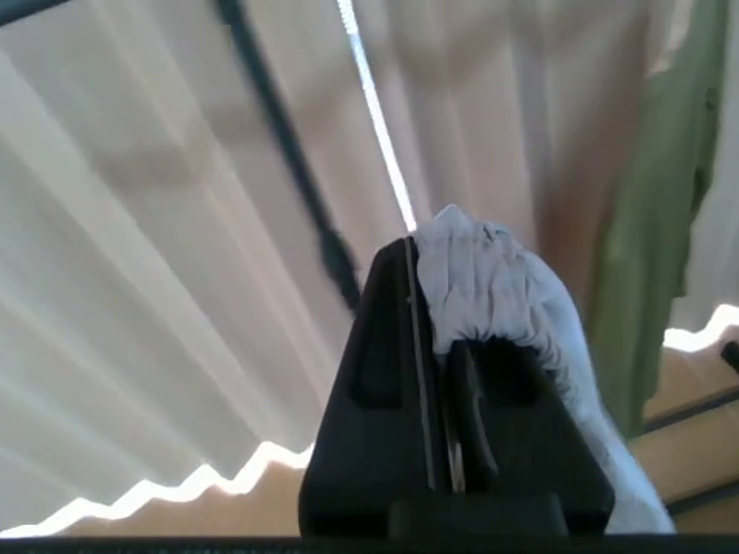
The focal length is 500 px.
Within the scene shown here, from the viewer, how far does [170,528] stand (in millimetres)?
1208

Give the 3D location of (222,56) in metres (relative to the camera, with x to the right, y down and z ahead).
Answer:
(-0.163, -0.247, 0.561)

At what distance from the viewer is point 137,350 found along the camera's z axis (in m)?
0.83

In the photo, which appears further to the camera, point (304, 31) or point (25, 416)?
point (25, 416)

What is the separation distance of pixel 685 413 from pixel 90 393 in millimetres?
1173

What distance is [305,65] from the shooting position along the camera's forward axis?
0.57m

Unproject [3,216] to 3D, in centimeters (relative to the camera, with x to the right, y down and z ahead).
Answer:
(-45.9, -7.7, 64.0)

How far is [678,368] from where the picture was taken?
110.5cm

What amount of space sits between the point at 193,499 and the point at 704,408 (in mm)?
1177

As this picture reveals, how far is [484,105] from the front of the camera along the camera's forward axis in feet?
2.09

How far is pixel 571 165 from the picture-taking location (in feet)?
2.42

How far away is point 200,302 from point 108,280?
13.0 cm

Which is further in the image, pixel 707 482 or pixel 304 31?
pixel 707 482

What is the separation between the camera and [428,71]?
0.60m

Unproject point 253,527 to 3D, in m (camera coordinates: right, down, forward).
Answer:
(-0.267, 0.579, 1.160)

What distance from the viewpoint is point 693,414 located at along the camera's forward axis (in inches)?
40.49

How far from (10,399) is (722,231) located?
1280mm

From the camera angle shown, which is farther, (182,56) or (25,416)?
(25,416)

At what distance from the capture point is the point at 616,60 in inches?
25.56

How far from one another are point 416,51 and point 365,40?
0.06 m

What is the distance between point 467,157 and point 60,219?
0.54m
